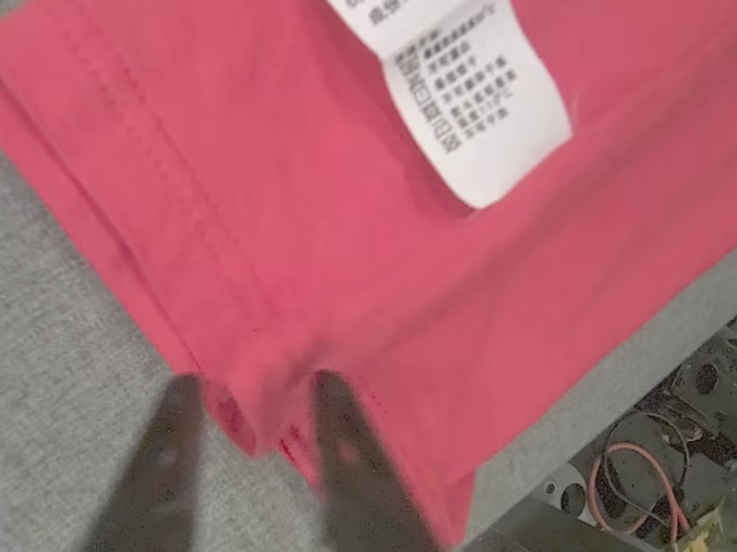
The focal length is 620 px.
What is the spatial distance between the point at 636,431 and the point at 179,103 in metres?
0.519

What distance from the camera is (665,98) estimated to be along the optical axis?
164mm

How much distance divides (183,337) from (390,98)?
59mm

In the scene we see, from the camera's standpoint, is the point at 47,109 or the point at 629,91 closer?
the point at 47,109

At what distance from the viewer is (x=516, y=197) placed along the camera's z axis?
137mm

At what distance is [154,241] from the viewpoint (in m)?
0.107

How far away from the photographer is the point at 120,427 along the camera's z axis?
0.119 m

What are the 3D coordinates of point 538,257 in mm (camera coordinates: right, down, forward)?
(40, -4, 158)

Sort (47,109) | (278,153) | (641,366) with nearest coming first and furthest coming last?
1. (47,109)
2. (278,153)
3. (641,366)

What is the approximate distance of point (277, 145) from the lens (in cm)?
11.7

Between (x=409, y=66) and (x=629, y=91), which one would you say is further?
(x=629, y=91)

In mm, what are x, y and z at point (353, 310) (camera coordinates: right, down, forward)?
(-3, 7, 123)

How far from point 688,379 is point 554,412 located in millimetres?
383

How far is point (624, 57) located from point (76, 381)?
0.461 ft

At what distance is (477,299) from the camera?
150 mm

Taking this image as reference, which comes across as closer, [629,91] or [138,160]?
[138,160]

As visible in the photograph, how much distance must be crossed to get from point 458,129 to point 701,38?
8.4 centimetres

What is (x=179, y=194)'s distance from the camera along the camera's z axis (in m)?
0.108

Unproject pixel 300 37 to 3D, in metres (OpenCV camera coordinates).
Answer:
(-0.013, -0.043, 0.116)

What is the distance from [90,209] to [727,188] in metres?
0.170

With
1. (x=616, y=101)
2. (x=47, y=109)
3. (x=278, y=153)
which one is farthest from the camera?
(x=616, y=101)

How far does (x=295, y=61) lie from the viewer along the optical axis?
117 millimetres

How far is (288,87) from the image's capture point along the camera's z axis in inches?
4.59
